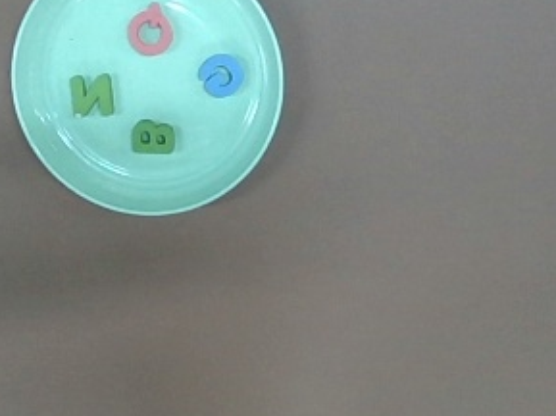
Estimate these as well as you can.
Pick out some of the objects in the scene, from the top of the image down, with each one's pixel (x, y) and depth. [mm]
1. pink letter: [152, 14], 548 mm
2. blue letter: [222, 76], 556 mm
3. green letter: [83, 97], 562 mm
4. green letter: [147, 137], 569 mm

